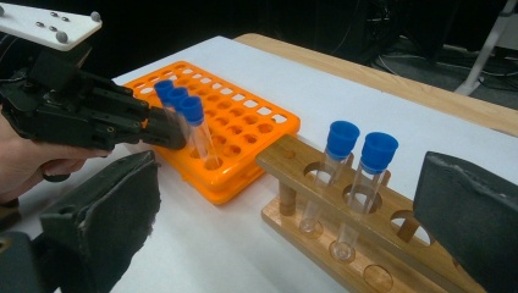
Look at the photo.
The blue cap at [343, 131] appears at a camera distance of 14.6 centimetres.
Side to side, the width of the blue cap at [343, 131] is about 1.4 centimetres.
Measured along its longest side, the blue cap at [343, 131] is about 2.2 centimetres.
